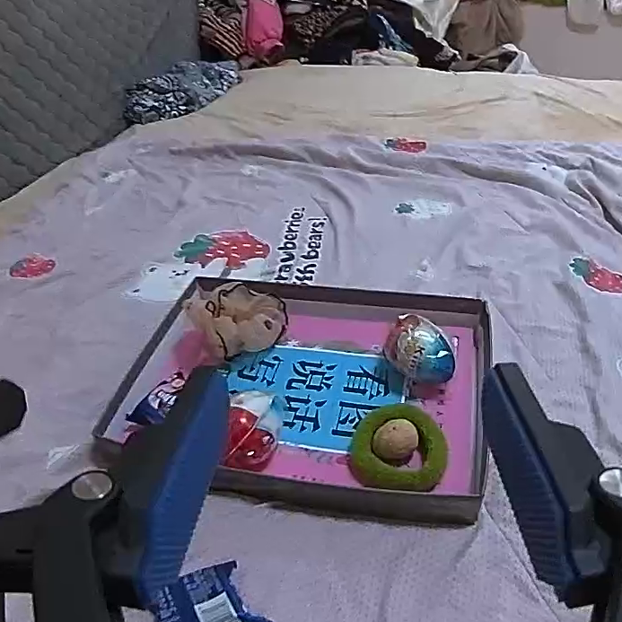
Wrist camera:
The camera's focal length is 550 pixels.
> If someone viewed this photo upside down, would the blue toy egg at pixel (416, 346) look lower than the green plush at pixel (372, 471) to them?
Yes.
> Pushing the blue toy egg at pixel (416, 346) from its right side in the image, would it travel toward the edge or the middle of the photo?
The middle.
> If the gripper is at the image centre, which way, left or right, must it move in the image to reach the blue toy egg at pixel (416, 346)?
Right.
